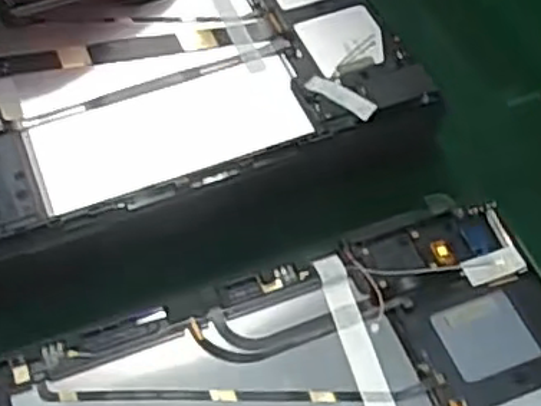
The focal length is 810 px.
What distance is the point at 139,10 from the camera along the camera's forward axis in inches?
16.19

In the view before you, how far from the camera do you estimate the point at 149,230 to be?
0.362 metres

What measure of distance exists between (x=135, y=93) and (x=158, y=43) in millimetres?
34

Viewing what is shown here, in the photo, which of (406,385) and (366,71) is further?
(366,71)

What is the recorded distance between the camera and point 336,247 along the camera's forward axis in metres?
0.310

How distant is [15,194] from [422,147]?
19.4 cm

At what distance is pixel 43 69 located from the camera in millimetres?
387

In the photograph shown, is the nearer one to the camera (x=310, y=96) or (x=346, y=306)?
(x=346, y=306)

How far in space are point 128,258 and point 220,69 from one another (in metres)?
0.105

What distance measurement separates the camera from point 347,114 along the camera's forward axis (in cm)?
38.3

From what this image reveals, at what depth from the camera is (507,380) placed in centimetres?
29.1

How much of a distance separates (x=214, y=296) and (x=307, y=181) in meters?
0.111

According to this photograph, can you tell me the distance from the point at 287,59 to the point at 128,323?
0.570 feet

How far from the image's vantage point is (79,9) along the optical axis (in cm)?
40.4

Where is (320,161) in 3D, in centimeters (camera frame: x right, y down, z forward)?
(2.3, -2.0, 38.6)

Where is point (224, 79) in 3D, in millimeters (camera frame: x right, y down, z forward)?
(-23, -61, 399)

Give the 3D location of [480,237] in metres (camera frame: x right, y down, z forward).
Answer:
(0.080, 0.013, 0.318)

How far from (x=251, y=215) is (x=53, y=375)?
0.137 meters

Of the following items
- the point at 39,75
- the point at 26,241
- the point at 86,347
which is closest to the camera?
the point at 86,347

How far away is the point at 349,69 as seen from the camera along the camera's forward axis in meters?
0.401

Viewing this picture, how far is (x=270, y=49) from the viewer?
0.404 meters

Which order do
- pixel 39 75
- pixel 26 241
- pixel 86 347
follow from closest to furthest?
pixel 86 347
pixel 26 241
pixel 39 75

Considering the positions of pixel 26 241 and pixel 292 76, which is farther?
pixel 292 76
